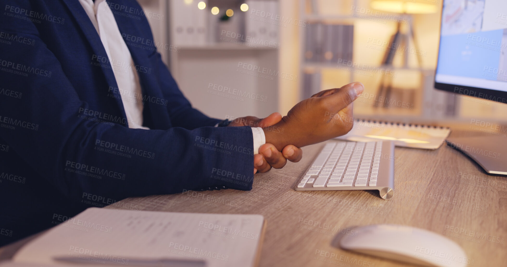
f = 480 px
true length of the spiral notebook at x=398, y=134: 207 mm
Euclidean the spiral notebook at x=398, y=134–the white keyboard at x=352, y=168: 273 mm
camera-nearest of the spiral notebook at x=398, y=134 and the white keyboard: the white keyboard
